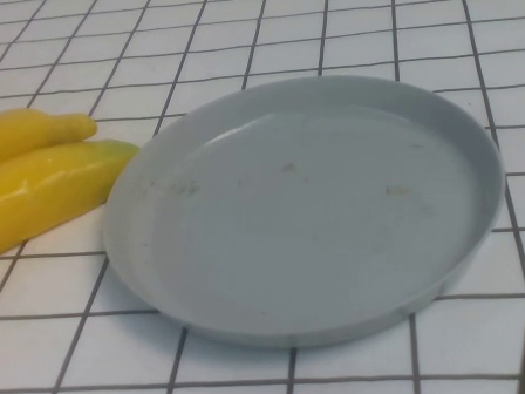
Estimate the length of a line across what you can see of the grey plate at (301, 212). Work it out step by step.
Physical size ≈ 18.3 cm
Edge pixels: (104, 240), (504, 183)
Size in pixels = √((504 - 104)² + (240 - 183)²) = 404 px
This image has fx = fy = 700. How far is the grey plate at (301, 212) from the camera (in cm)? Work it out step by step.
Depth = focal length · physical size / size in pixels = 700 · 18.3 / 404 = 31.7 cm
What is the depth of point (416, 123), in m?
0.372
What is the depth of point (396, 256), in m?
0.311
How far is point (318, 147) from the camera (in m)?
0.376
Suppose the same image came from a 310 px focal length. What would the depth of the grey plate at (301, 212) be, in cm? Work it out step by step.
Depth = focal length · physical size / size in pixels = 310 · 18.3 / 404 = 14.0 cm
